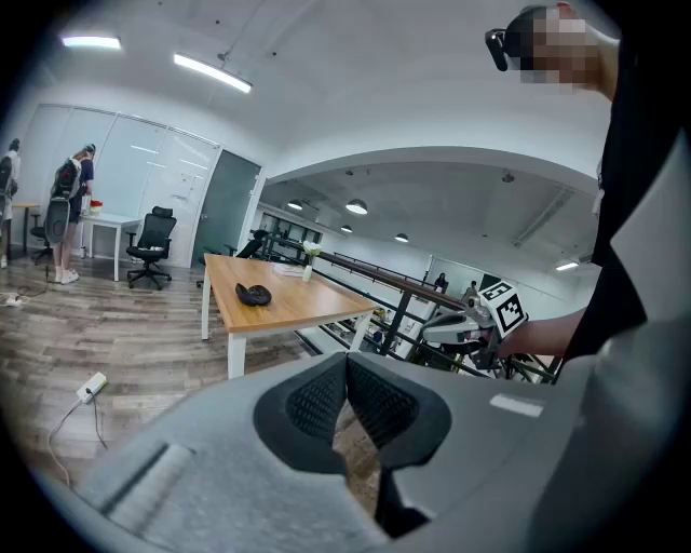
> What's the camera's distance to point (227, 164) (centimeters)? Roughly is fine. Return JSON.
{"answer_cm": 241}
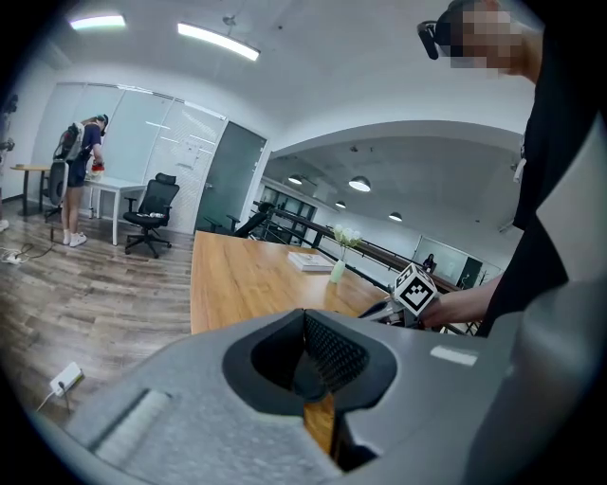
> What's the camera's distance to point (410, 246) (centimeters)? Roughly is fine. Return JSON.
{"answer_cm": 469}
